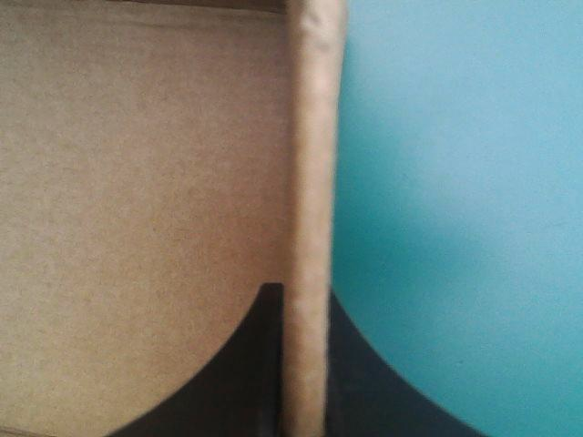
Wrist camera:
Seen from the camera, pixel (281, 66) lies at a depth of 13.8 centimeters.
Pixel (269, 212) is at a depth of 14.9 centimeters.
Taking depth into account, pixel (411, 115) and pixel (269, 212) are 5.8 centimeters apart.
